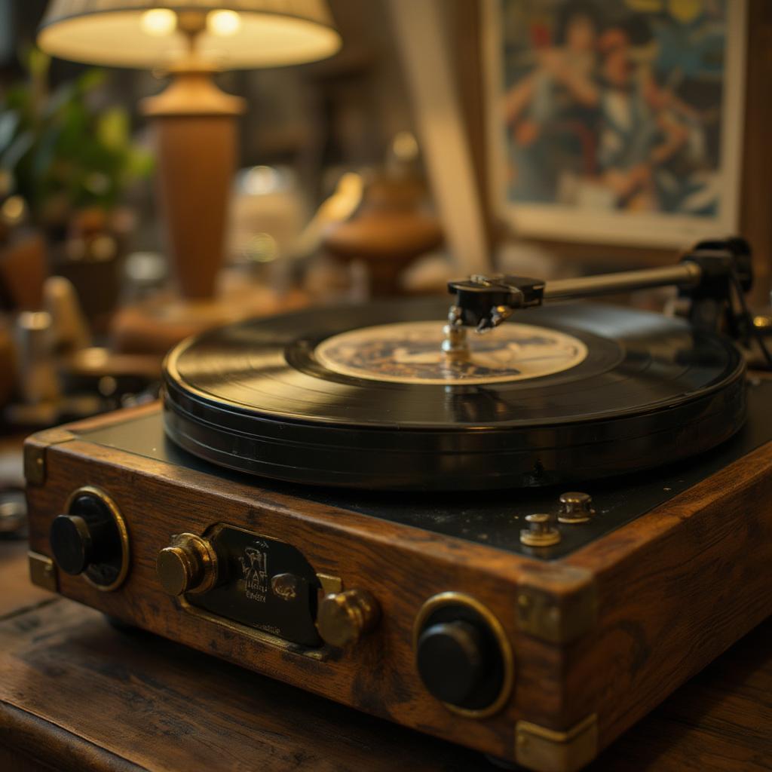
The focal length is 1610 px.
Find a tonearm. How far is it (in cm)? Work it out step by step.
Location: (687, 274)
Opposite edges: (451, 309), (752, 277)
Apparent size = √((752 - 451)² + (309 - 277)²) = 303 px
Physical size ≈ 16.0 cm
Distance = focal length · physical size / apparent size = 1610 · 16.0 / 303 = 85.0 cm
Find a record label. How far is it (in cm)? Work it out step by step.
Location: (438, 367)
Opposite edges: (317, 353), (586, 353)
Apparent size = 586 - 317 = 269 px
Physical size ≈ 14.2 cm
Distance = focal length · physical size / apparent size = 1610 · 14.2 / 269 = 85.0 cm
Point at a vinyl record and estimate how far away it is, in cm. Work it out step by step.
Location: (442, 406)
Opposite edges: (163, 401), (742, 392)
Apparent size = √((742 - 163)² + (401 - 392)²) = 579 px
Physical size ≈ 27.5 cm
Distance = focal length · physical size / apparent size = 1610 · 27.5 / 579 = 76.5 cm
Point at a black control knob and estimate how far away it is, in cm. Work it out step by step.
Location: (462, 654)
Opposite edges: (436, 595), (490, 714)
Apparent size = √((490 - 436)² + (714 - 595)²) = 131 px
Physical size ≈ 5.3 cm
Distance = focal length · physical size / apparent size = 1610 · 5.3 / 131 = 65.1 cm
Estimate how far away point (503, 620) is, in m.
0.653
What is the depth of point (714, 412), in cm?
75.6
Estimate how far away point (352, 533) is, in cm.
69.5
